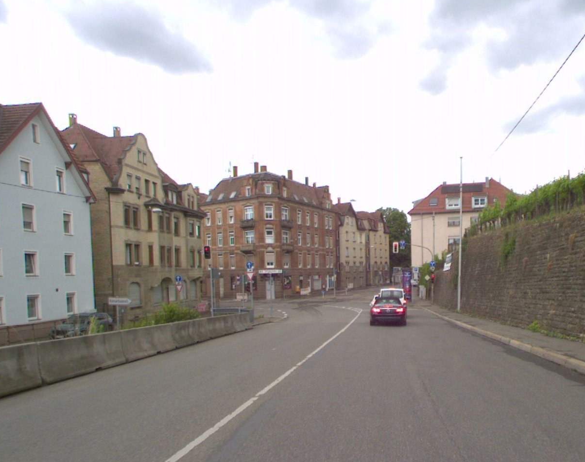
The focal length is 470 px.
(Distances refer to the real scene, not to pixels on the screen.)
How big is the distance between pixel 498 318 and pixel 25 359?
17818mm

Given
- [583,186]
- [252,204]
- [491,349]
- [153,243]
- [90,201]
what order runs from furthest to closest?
[252,204], [153,243], [90,201], [583,186], [491,349]

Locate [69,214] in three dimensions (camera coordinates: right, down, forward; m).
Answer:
(-15.45, -0.84, 37.19)

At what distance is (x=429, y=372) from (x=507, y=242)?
14.8 m

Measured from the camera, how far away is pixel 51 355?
33.4 ft

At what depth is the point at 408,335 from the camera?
16466 mm

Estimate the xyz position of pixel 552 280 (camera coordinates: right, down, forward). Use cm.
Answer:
(856, 153, 1430)

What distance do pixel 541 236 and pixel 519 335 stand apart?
4.35 meters

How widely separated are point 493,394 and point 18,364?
840cm

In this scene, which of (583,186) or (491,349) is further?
(583,186)

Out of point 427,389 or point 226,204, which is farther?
point 226,204

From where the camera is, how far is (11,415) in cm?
687

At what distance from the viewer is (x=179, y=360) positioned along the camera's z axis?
12232 mm

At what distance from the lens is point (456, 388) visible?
22.6 ft

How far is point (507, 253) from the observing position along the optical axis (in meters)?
20.4

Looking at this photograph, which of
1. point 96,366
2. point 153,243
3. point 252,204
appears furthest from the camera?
point 252,204

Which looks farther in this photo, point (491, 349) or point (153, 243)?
point (153, 243)

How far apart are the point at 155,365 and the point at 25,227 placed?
26.1 meters

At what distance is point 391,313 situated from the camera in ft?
71.8

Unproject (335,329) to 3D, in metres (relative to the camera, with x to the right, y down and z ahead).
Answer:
(2.00, 4.34, 20.63)

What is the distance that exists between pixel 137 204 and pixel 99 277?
749 cm

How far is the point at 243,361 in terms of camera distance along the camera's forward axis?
11208 millimetres

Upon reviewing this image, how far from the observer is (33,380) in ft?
30.5
